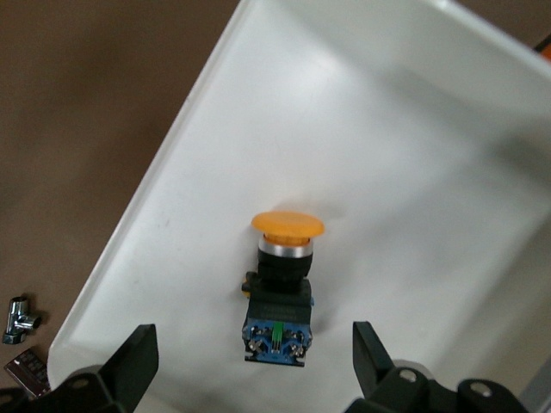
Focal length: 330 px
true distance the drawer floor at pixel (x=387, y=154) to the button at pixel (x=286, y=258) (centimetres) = 8.5
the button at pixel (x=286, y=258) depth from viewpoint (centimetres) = 17.4
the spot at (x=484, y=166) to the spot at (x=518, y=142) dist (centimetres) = 2.1
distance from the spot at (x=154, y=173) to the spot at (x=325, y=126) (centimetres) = 10.6
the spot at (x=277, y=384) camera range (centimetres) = 21.8
